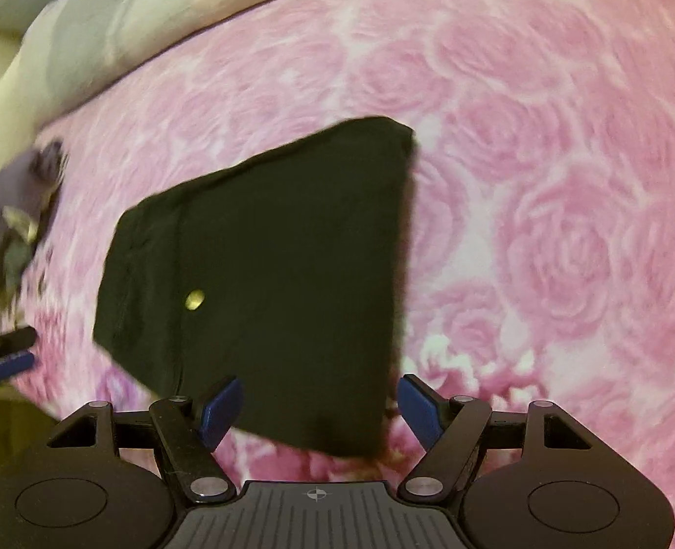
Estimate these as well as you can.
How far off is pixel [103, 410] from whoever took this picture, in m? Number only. 0.075
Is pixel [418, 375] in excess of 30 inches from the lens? No
